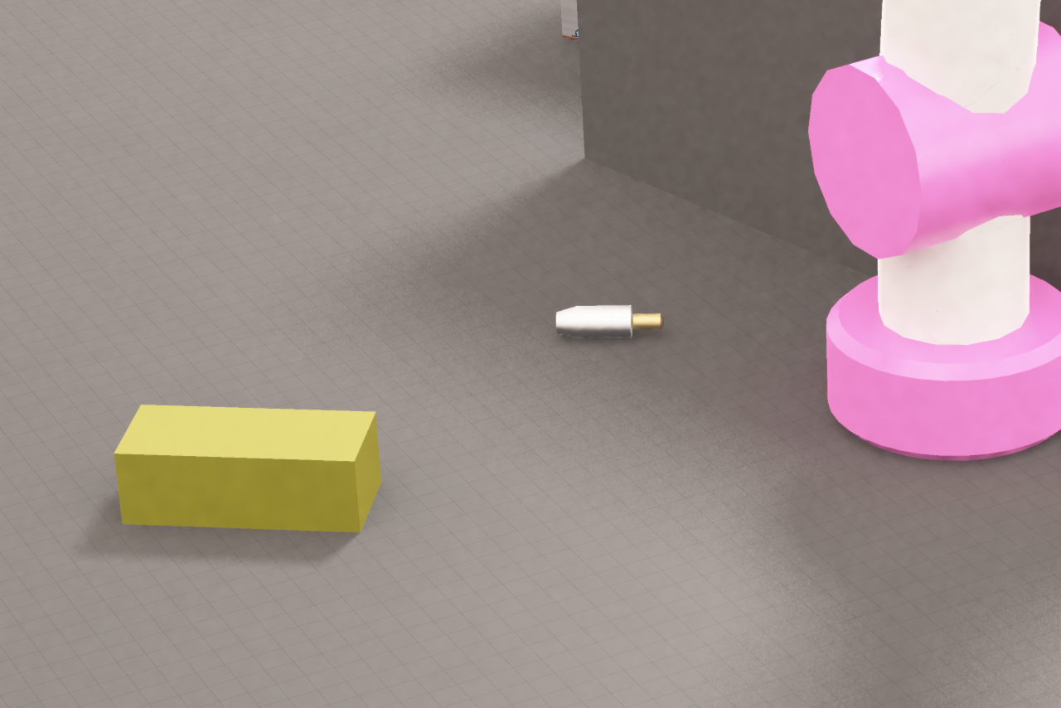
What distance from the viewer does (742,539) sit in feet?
3.800

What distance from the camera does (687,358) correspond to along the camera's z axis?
1.271 meters

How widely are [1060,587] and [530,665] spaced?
0.535 ft

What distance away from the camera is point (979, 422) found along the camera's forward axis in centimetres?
118.5

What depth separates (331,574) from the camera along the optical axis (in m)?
1.153

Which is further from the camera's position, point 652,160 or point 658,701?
point 652,160

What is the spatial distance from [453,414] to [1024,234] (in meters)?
0.200

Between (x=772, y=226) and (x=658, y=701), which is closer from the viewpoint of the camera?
(x=658, y=701)

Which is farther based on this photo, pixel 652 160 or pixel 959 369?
pixel 652 160

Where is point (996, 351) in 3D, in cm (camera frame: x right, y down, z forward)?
(14.9, -0.1, 118.7)

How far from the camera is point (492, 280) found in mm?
1335

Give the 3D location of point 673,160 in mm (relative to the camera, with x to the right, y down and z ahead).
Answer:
(53, -72, 1386)

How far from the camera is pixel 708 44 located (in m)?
1.347

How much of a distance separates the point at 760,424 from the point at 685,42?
0.626ft

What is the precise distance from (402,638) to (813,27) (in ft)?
0.998

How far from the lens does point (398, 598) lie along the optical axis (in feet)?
3.731

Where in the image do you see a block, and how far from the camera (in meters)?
(249, 467), 1.171 meters

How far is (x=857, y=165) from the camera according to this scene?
3.855 feet
